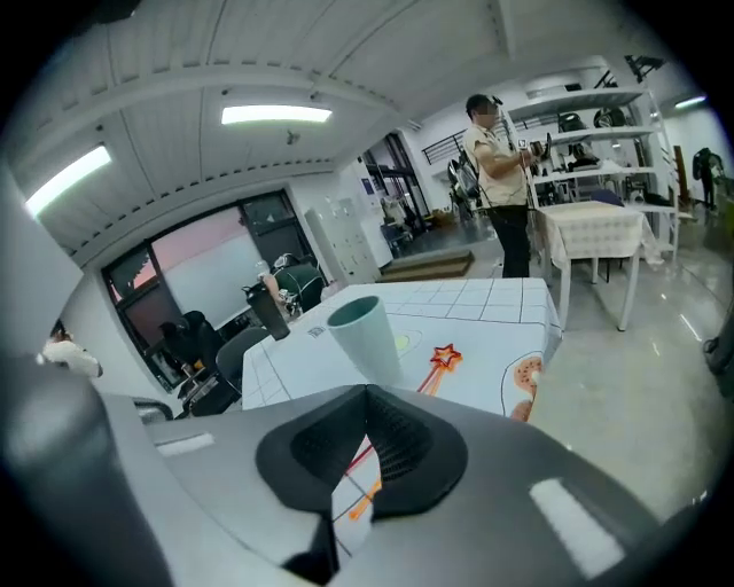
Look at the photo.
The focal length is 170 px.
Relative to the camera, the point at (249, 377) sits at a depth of 0.4 m.
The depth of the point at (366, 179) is 3.9 m.
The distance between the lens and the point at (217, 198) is 2.0 m.
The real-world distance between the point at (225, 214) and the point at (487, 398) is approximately 3.6 m.
